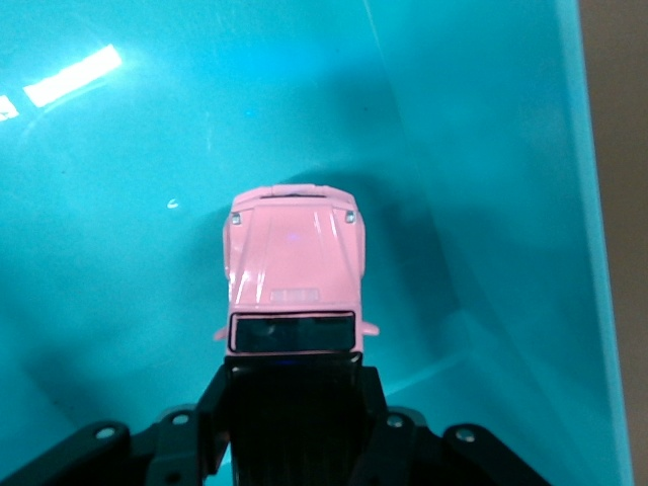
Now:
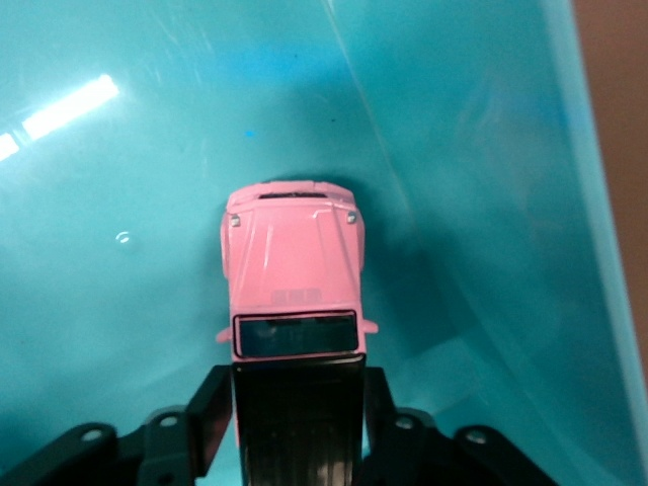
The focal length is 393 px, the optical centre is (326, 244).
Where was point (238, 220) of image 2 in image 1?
moved
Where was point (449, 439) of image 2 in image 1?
on the gripper
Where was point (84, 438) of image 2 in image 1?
on the gripper
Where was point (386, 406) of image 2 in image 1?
on the gripper
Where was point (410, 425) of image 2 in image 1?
on the gripper
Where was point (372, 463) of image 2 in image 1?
on the gripper
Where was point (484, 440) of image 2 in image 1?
on the gripper
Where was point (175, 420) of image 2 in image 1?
on the gripper
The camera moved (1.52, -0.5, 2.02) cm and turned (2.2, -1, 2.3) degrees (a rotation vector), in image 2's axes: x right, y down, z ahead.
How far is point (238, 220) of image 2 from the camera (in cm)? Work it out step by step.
Match in image 1: it moved, so can't triangulate
Estimated depth ≈ 13.9 cm
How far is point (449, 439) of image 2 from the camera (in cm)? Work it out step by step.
Match in image 1: it moves with the camera, so can't triangulate
Estimated depth ≈ 11.4 cm
